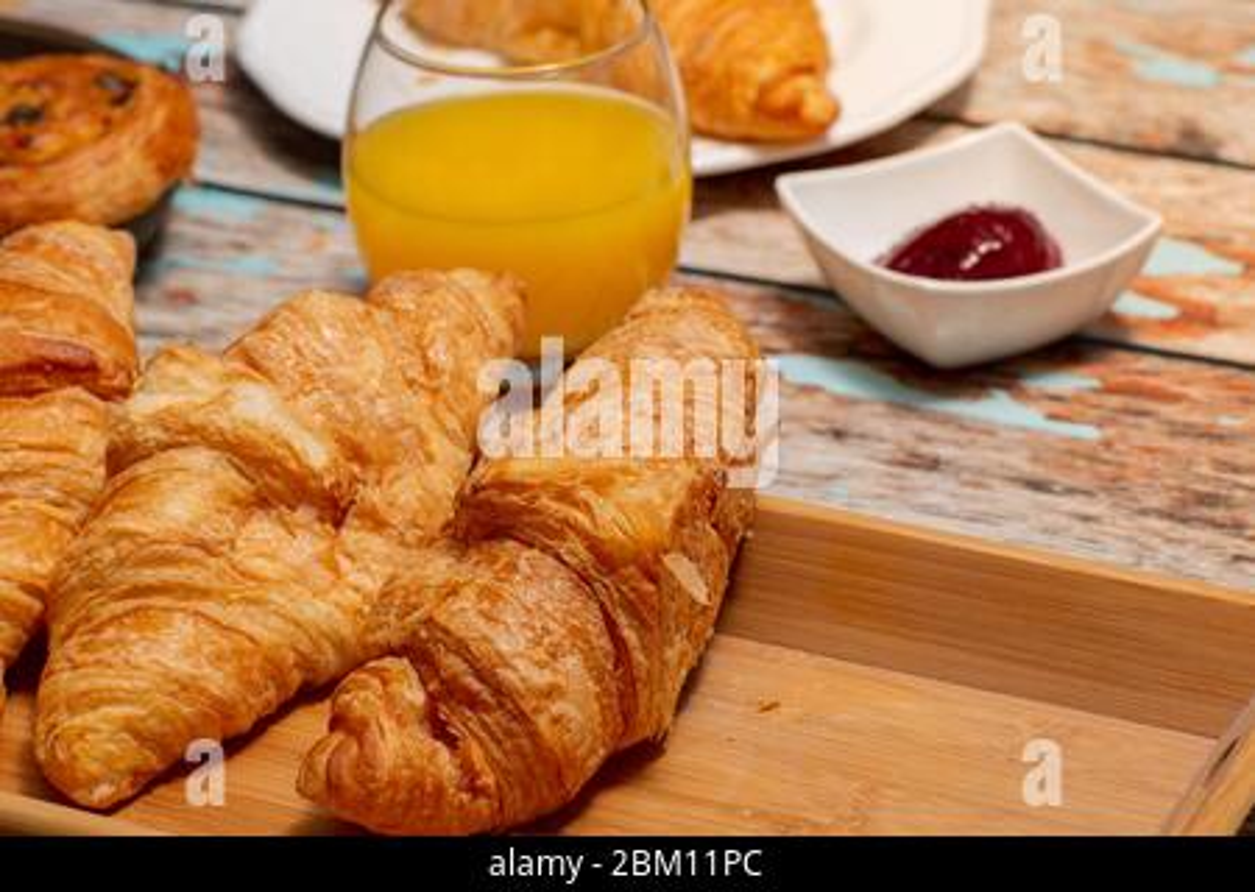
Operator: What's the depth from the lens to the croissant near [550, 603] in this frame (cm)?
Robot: About 65.2 cm.
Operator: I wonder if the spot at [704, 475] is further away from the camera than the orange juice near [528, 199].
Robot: No
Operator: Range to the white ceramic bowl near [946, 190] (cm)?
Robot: Approximately 87.9 cm.
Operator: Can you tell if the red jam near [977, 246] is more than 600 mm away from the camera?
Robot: Yes
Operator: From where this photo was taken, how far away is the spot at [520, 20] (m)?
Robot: Roughly 0.937 m from the viewpoint.
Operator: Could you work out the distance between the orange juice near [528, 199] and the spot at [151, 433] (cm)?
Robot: About 14.5 cm, straight-line.
